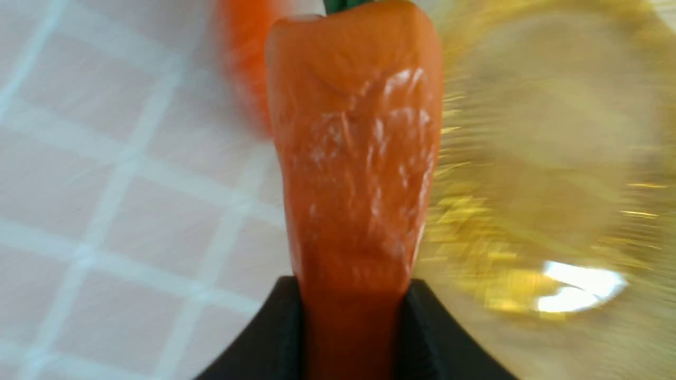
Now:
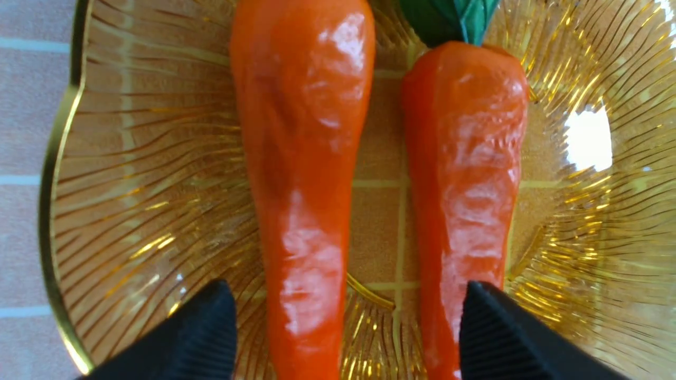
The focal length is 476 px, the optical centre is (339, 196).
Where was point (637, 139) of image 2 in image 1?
out of view
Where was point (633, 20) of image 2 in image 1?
out of view
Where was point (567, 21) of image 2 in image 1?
out of view
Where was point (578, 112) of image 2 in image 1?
out of view
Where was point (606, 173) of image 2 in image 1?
out of view
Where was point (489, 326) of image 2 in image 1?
on the gripper
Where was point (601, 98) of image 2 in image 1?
out of view
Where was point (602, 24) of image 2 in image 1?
out of view
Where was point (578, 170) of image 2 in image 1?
out of view
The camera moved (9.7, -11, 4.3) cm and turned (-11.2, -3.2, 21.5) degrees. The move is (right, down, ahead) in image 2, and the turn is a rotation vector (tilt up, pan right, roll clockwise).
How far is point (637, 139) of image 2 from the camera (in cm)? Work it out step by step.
Match in image 1: out of view, so can't triangulate
Estimated depth ≈ 20.6 cm
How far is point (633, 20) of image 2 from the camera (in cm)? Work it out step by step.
Match in image 1: out of view, so can't triangulate
Estimated depth ≈ 18.9 cm
